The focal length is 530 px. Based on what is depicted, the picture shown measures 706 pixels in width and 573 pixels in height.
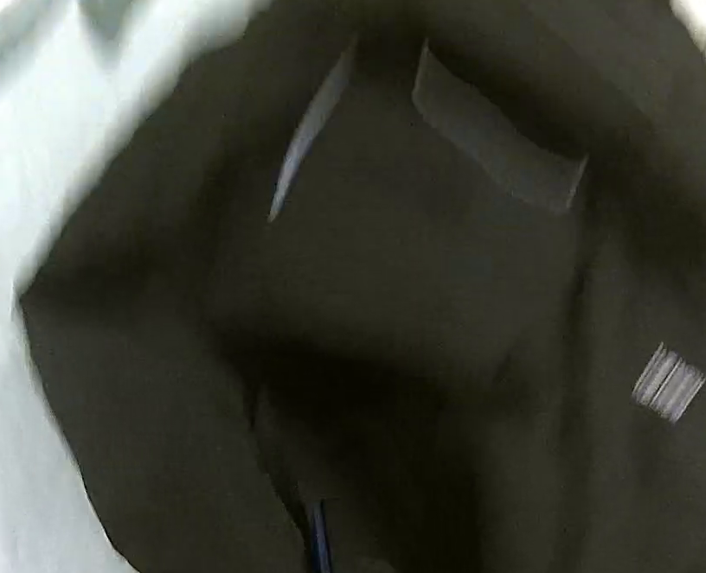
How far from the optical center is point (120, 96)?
230mm

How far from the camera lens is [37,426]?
0.192 m

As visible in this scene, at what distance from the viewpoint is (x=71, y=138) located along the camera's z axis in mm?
217

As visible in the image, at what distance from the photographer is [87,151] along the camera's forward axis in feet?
0.720

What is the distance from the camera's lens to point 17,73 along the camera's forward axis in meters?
0.210

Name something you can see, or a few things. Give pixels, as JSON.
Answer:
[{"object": "large black jacket", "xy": [428, 302]}, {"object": "pale chest logo", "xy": [668, 381]}]

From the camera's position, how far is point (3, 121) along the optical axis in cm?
20.4
